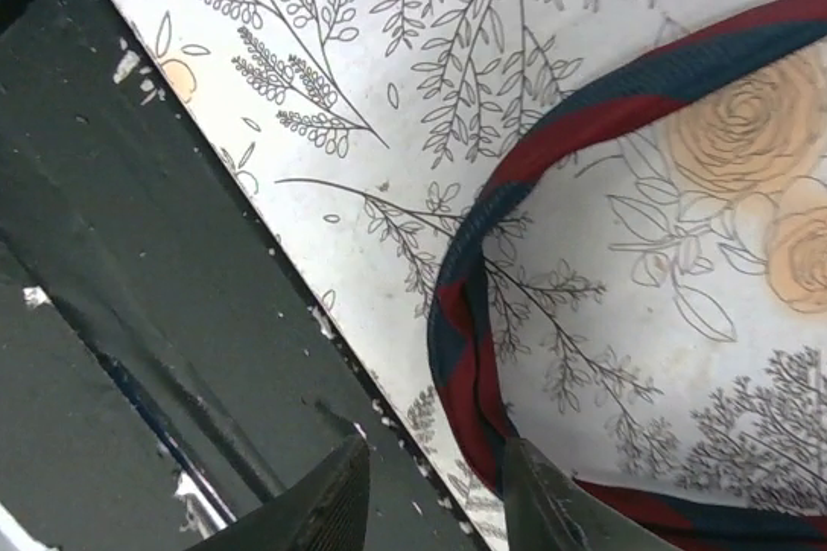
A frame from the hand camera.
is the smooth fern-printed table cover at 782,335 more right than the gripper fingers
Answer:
yes
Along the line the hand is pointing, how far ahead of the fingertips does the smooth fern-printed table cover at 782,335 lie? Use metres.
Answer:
0.034 m
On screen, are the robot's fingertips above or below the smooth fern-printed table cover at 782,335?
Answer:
below
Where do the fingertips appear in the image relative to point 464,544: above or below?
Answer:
above
